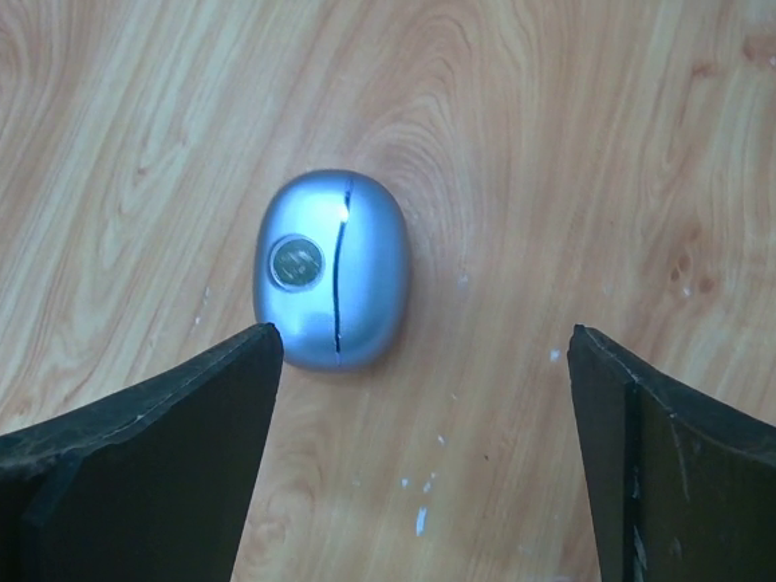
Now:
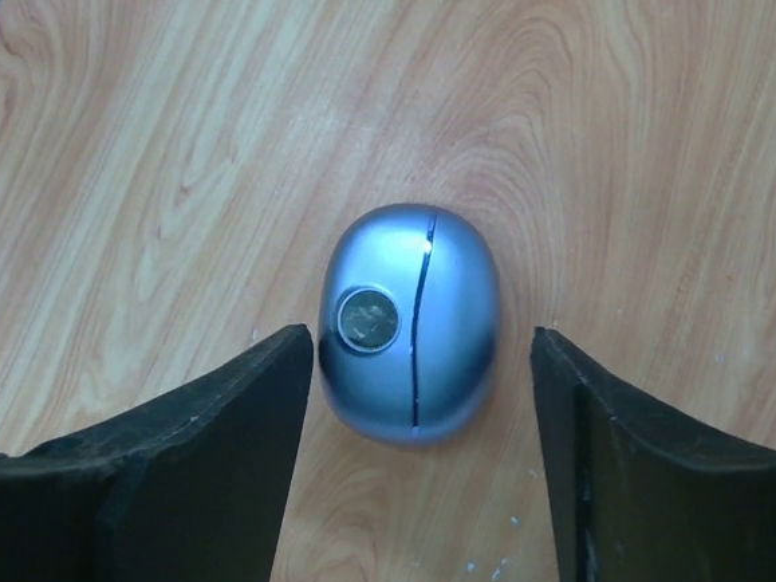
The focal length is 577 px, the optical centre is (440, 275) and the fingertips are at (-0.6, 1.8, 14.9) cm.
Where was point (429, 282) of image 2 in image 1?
[348, 231]
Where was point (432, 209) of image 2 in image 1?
[350, 173]
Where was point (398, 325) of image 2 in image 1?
[322, 266]
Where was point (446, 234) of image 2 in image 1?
[362, 192]
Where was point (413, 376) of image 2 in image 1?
[335, 308]
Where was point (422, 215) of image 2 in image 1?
[341, 177]
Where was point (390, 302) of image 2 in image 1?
[315, 248]
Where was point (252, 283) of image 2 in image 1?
[204, 248]
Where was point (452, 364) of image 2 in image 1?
[369, 298]
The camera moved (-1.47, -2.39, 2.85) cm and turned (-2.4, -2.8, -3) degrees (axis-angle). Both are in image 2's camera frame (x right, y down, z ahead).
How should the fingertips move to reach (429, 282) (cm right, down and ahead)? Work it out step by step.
Same point in image 1: (348, 231)
Lens distortion: small
With the camera's turn undone = (348, 231) rotated by (2.4, 2.8, 3) degrees = (379, 203)
Disparity in y = 203 - 282 = -79 px
Pixels from centre = 203 - 275 = -72 px
Depth = (focal length × move down - pixels from centre × move ahead) / disparity = (577 × (-2.39) - (-72) × 2.85) / (-79) = (-1379.03 - (-205.2)) / (-79) = -1173.83 / (-79) = 14.9 cm
Right of the camera = (x - centre x) × depth / focal length = (429 - 440) × 14.9 / 577 = -0.3 cm
Down from the camera = (y - centre y) × depth / focal length = (282 - 275) × 14.9 / 577 = 0.2 cm
From the fingertips = (right, down, depth) - fingertips = (-0.3, 0.2, 14.9) - (-0.6, 1.8, 14.9) = (0.3, -1.6, 0.0) cm
Would closing now pinch that exact spot? maybe
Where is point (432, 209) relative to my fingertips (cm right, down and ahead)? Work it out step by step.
Same point in image 1: (350, 173)
Lens distortion: small
With the camera's turn undone = (350, 173) rotated by (2.4, 2.8, 3) degrees = (384, 145)
Disparity in y = 145 - 209 = -64 px
Pixels from centre = 145 - 275 = -130 px
Depth = (focal length × move down - pixels from centre × move ahead) / disparity = (577 × (-2.39) - (-130) × 2.85) / (-64) = (-1379.03 - (-370.5)) / (-64) = -1008.53 / (-64) = 15.8 cm
Right of the camera = (x - centre x) × depth / focal length = (432 - 440) × 15.8 / 577 = -0.2 cm
Down from the camera = (y - centre y) × depth / focal length = (209 - 275) × 15.8 / 577 = -1.8 cm
From the fingertips = (right, down, depth) - fingertips = (-0.2, -1.8, 15.8) - (-0.6, 1.8, 14.9) = (0.4, -3.6, 0.9) cm
Would closing now pinch that exact spot? no
